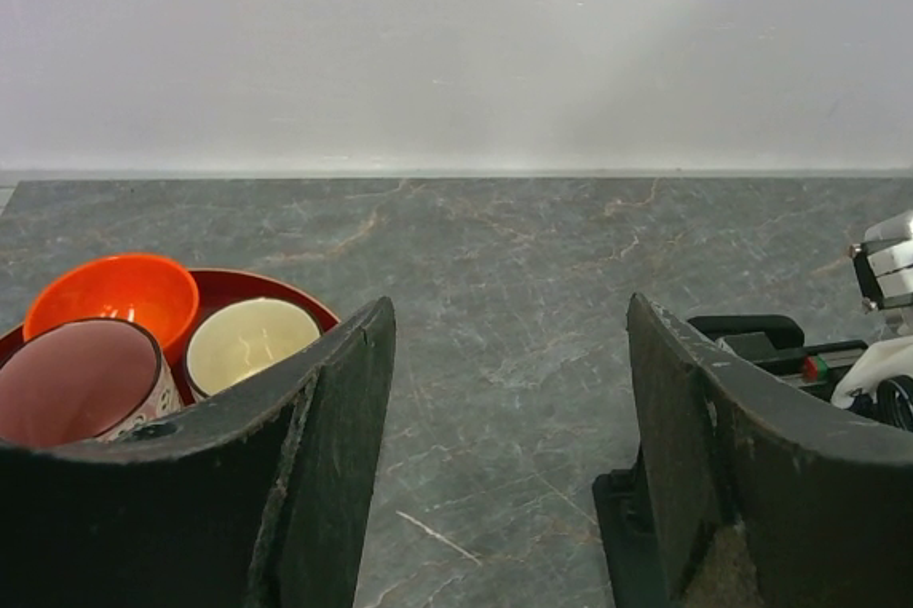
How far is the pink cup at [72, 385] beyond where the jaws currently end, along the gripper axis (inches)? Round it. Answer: 3 inches from the fingertips.
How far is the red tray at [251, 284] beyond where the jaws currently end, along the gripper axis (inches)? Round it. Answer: 9 inches from the fingertips.
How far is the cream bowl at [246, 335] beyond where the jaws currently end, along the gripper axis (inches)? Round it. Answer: 5 inches from the fingertips.
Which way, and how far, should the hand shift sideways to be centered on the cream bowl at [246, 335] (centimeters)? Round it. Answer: Should be 18 centimeters to the left.
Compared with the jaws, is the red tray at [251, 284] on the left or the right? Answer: That's left.
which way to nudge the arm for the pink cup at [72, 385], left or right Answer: Pretty sure it's left.
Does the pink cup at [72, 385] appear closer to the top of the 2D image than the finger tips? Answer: No.
